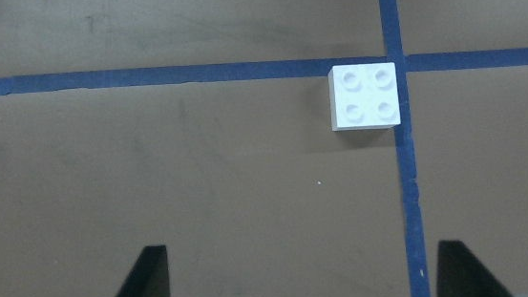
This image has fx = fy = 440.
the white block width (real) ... 3.3 cm
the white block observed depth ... 22.2 cm
